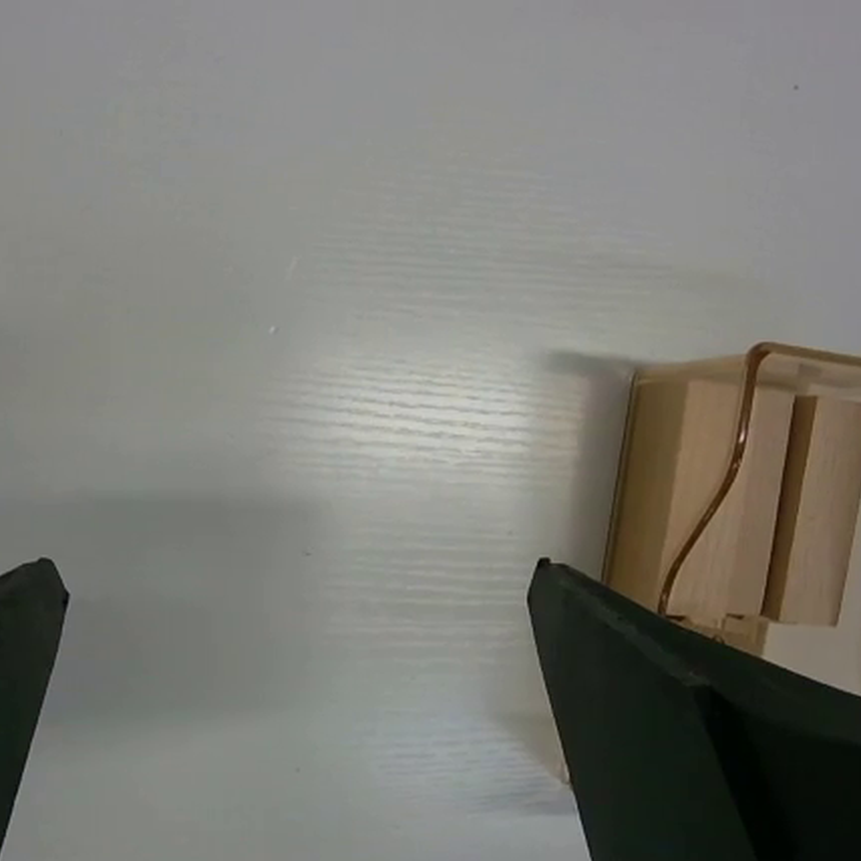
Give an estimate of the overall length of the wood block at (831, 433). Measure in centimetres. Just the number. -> 7.2
